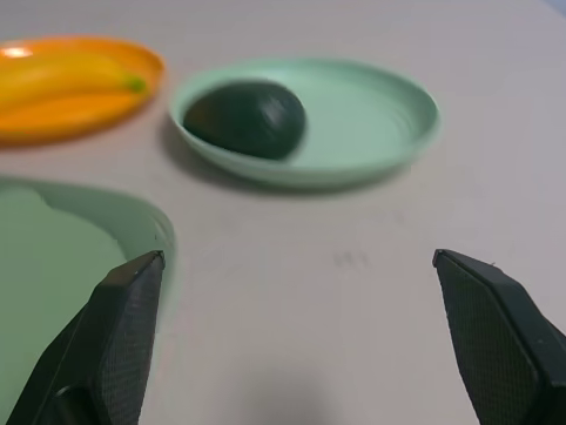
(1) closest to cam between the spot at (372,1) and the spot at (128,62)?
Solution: the spot at (128,62)
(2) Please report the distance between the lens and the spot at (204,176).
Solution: about 12.0 inches
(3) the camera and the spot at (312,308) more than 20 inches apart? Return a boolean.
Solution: false
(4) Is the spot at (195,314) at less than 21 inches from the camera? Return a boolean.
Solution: true
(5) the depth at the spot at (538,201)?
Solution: about 11.6 inches
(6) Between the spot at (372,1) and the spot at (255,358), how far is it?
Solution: about 22.5 inches
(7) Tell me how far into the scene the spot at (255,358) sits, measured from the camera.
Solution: about 7.7 inches
